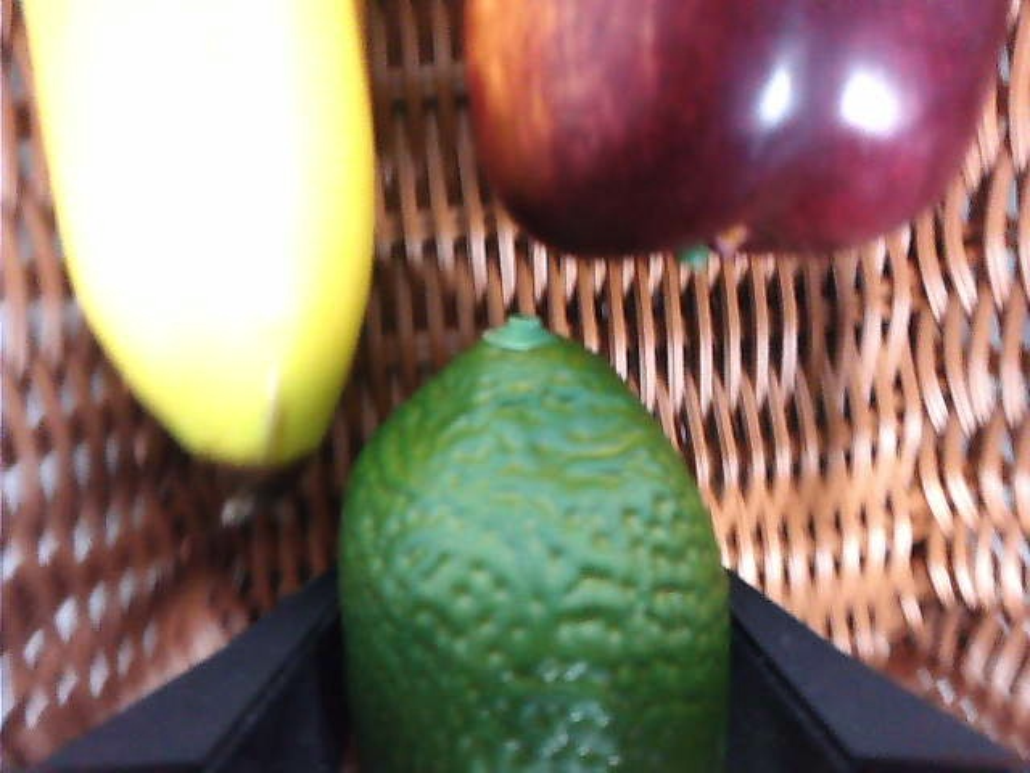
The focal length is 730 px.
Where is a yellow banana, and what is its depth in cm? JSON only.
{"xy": [210, 211], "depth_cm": 8.9}
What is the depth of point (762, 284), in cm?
13.4
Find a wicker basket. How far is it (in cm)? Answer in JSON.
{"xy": [853, 483], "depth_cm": 14.1}
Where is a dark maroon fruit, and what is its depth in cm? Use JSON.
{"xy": [739, 113], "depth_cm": 7.6}
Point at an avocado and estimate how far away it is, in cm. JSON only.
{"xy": [530, 548], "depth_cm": 7.6}
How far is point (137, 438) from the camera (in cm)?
12.0
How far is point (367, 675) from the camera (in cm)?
8.3
